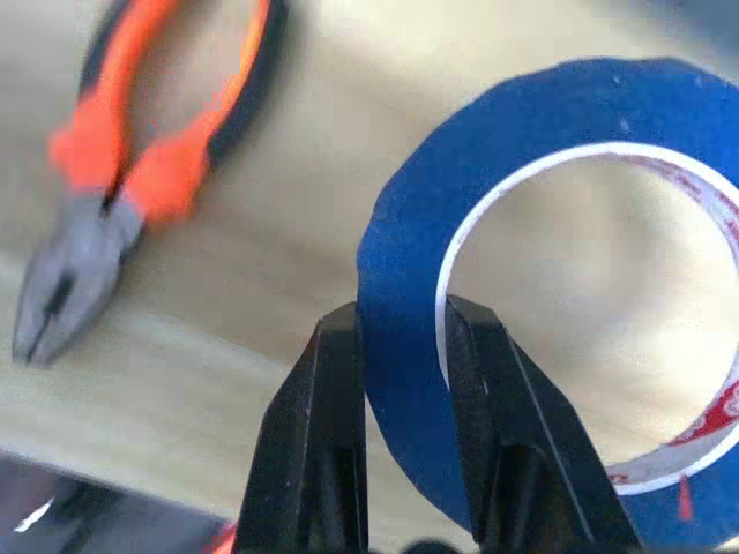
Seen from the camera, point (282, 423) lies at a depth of 6.6 cm.
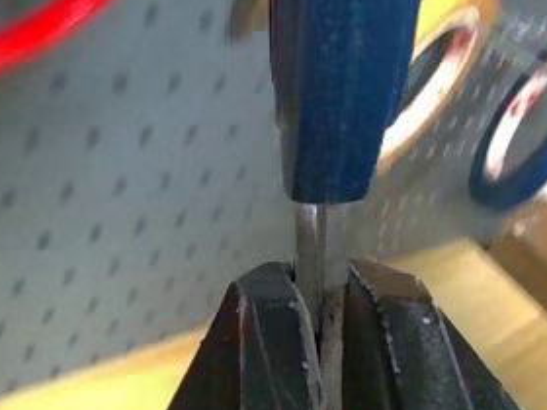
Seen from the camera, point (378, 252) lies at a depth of 59.1 cm.
